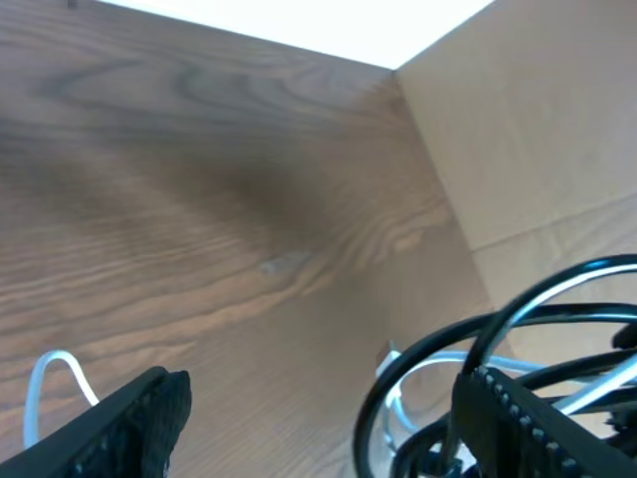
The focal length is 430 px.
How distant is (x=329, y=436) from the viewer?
0.456m

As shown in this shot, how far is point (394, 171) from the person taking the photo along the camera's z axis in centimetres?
75.9

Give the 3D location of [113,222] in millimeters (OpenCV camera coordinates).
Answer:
(-174, -14, 367)

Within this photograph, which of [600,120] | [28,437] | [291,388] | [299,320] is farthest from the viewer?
[600,120]

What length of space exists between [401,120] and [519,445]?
83.9 centimetres

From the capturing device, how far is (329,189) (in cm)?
60.4

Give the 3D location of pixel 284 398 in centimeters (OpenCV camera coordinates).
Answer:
(-3.4, 16.0, 43.2)

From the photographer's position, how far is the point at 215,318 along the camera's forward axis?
407 millimetres

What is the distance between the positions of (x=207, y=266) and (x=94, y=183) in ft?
0.400

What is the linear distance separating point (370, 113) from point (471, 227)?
1.028 ft

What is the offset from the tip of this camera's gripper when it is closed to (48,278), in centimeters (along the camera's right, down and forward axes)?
(-19.9, -0.5, 22.3)

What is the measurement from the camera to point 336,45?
714mm

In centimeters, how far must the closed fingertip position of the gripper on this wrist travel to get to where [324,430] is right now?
39.7

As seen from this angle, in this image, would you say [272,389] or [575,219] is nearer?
[272,389]

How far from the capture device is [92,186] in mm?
364

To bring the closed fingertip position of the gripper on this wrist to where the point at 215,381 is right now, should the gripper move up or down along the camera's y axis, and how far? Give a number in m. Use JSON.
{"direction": "down", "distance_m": 0.093}

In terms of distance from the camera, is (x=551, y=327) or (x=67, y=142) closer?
(x=67, y=142)

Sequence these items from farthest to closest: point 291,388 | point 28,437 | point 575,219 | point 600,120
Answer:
point 575,219, point 600,120, point 291,388, point 28,437

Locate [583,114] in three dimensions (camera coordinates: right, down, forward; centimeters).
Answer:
(45.4, -21.3, 72.6)

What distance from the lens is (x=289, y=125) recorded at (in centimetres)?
58.8

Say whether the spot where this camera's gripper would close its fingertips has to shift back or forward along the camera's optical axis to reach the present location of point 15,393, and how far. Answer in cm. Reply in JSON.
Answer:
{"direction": "forward", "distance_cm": 18.6}

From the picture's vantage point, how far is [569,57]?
2.371 feet

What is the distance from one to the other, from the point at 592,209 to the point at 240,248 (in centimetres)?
63.4

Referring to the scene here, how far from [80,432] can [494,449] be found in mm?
74

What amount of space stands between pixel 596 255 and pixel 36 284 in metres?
0.824

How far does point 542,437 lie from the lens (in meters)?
0.067
